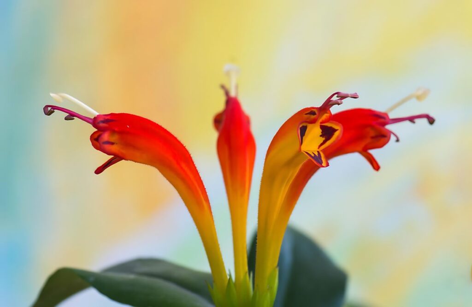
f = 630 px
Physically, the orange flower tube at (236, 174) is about 3.0 inches in length.
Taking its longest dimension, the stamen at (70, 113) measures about 0.6 inches.
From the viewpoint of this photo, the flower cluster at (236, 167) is 8.2 inches away.
